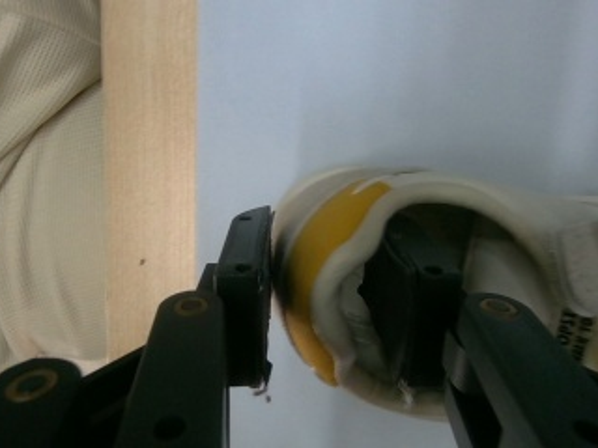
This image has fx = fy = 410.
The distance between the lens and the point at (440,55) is 14 cm.
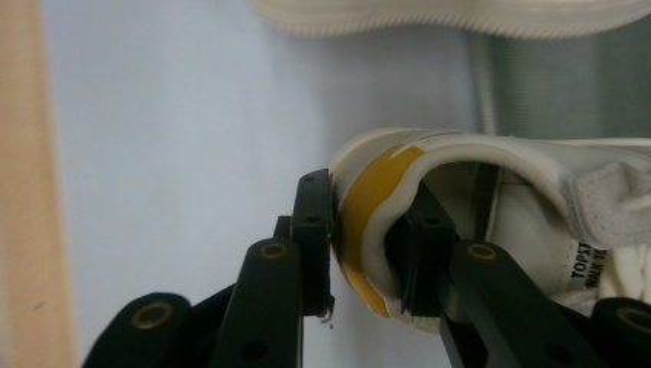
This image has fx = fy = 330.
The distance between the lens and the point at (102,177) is 16 cm.
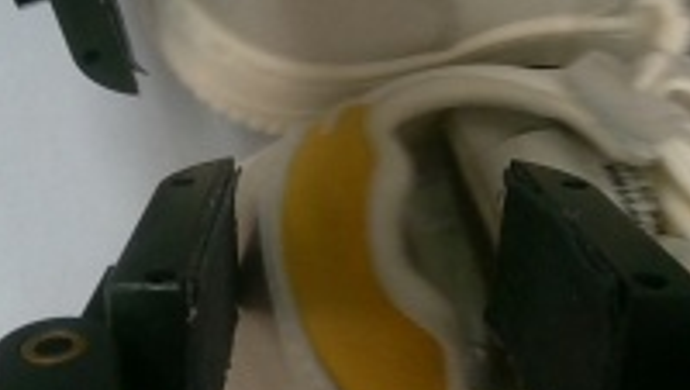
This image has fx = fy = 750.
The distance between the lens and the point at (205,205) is 9 cm.
